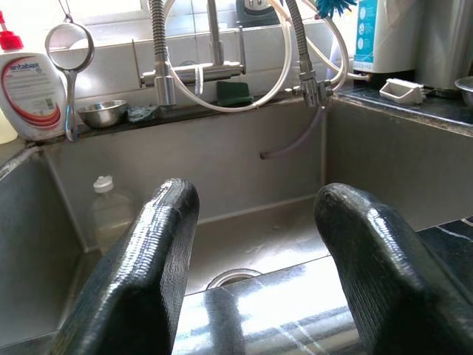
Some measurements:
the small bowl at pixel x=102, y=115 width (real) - 7 cm
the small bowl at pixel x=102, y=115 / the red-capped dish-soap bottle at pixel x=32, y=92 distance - 10 cm
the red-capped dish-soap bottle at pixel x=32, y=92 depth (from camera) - 46 cm
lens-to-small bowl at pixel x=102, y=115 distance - 50 cm
